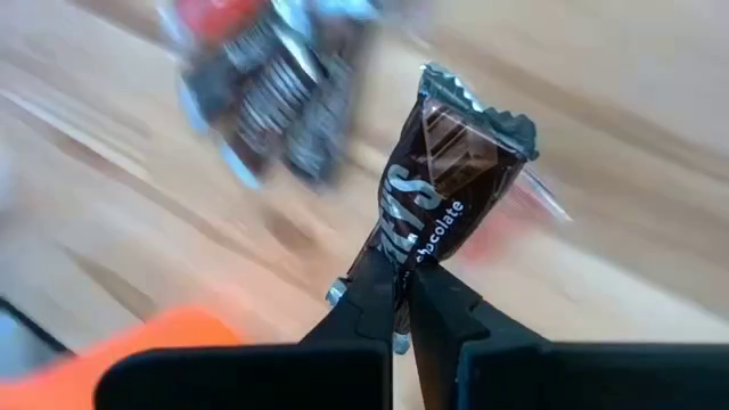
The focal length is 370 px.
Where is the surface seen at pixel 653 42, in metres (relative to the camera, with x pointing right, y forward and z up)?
(0.091, 0.118, 0.052)

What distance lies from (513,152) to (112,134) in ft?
0.844

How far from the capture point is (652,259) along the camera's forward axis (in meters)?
0.137

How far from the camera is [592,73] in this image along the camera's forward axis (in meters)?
0.127

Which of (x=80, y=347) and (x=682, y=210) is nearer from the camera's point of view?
(x=682, y=210)

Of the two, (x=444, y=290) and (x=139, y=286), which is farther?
(x=139, y=286)

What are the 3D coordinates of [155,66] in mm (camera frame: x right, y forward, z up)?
(-122, 207, 78)

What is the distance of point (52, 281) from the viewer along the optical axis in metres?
0.337

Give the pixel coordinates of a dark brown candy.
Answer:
[452,181]

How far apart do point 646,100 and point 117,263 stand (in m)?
0.341

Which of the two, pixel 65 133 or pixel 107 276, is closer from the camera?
pixel 65 133

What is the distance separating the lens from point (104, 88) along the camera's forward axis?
23.0 centimetres

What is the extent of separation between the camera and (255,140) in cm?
19.1

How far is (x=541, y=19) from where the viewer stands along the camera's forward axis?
129 millimetres

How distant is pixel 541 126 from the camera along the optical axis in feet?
0.455

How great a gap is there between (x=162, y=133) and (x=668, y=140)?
0.248 meters

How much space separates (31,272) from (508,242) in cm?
43.1

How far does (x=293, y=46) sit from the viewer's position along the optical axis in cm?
16.2
